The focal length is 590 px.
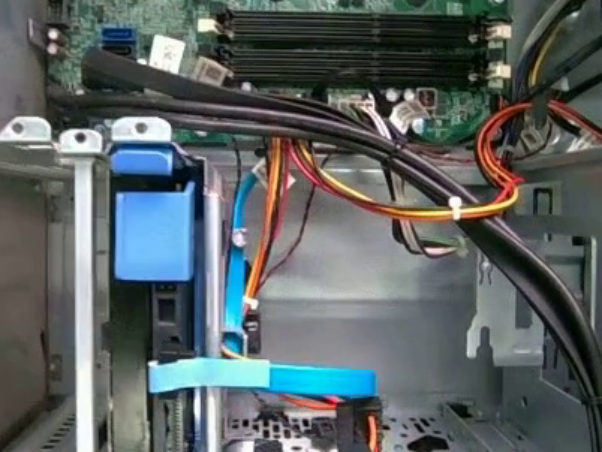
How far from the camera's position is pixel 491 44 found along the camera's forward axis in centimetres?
31.4

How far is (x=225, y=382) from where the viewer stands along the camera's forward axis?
169 millimetres

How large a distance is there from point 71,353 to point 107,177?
0.175 m

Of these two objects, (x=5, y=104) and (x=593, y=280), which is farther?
(x=5, y=104)

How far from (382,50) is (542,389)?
0.187 m

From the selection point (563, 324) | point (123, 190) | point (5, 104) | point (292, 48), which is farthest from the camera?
point (292, 48)

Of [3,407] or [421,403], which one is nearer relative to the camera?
[3,407]

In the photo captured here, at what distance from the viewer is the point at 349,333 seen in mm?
335

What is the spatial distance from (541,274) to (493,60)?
13.4cm

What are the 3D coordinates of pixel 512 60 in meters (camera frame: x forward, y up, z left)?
(0.329, 0.091, -0.116)

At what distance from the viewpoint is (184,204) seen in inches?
6.84

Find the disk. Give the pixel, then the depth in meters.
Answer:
(156, 256), 0.173 meters

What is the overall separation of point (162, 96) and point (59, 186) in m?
0.107

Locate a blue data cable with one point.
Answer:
(265, 377)

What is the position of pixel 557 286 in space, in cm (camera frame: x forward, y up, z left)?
(21.9, -2.2, -9.4)

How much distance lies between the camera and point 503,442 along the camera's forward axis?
29.7cm

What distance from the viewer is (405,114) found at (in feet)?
1.007

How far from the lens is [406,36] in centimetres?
31.4

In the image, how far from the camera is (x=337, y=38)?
30.9 centimetres
